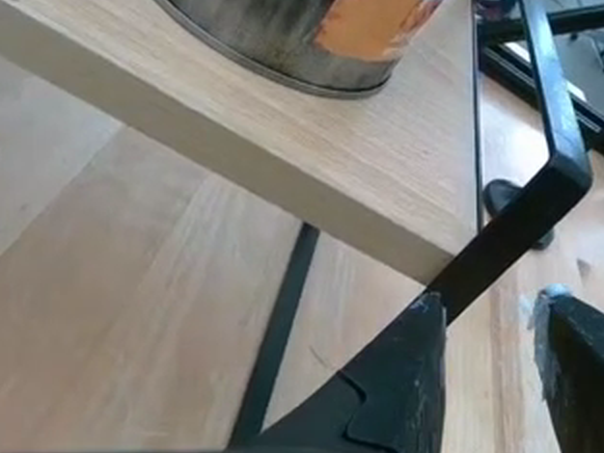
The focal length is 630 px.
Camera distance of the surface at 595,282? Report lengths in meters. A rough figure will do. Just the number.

0.47

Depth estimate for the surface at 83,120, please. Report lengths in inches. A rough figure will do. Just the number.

13

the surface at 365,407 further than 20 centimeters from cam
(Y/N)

N

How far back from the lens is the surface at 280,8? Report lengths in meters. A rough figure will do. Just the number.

0.13

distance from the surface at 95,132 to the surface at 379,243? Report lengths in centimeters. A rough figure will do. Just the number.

23

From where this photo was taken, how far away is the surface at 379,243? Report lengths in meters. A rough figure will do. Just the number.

0.14

